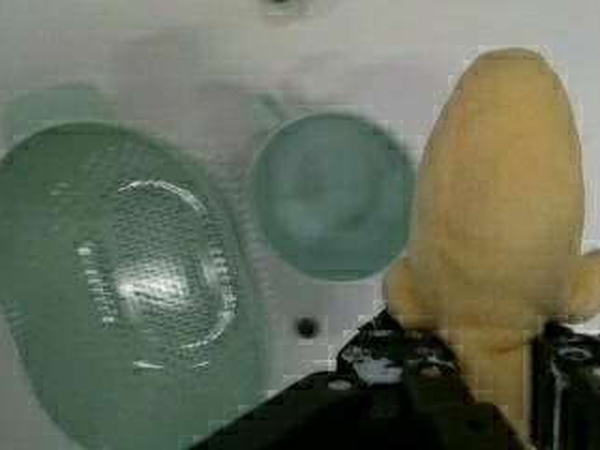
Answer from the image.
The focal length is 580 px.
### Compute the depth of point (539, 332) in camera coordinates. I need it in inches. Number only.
5.9

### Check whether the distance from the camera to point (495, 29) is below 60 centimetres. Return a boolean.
True

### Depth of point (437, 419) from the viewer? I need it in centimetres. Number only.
8.5

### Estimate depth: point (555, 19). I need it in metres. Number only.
0.449

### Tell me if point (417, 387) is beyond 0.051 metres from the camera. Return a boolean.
True

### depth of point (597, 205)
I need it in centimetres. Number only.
43.8

